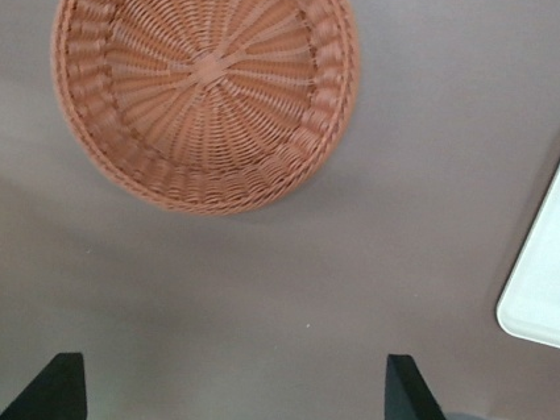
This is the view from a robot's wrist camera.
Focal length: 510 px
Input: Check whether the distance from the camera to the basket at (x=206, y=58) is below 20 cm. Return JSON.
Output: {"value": false}
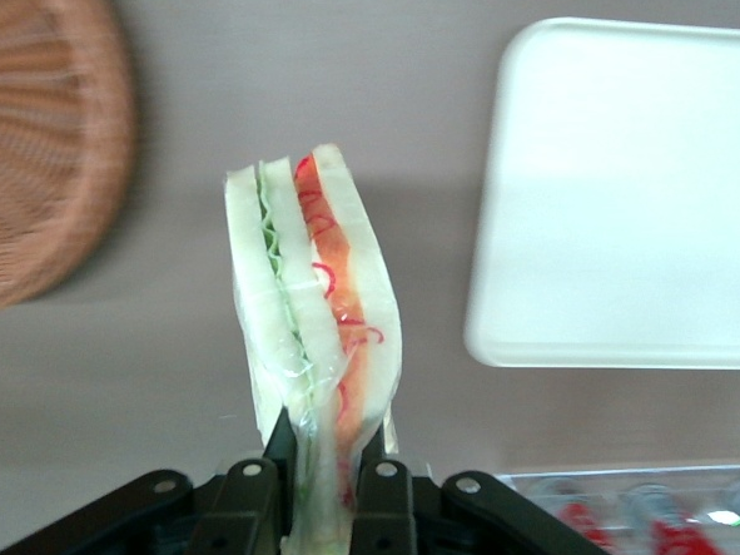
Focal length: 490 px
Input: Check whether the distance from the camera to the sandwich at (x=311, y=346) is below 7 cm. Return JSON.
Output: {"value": false}
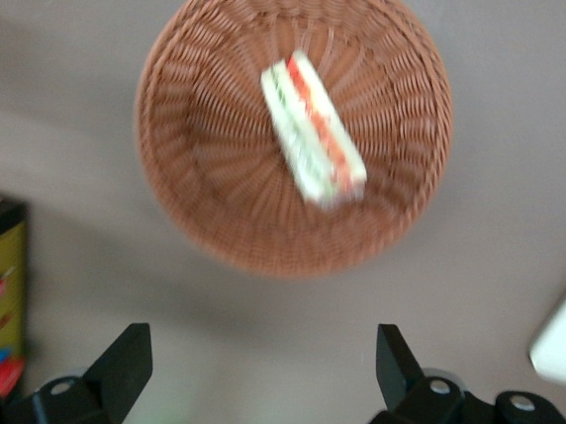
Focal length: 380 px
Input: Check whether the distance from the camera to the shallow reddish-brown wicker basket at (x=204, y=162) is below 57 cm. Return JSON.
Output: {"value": true}
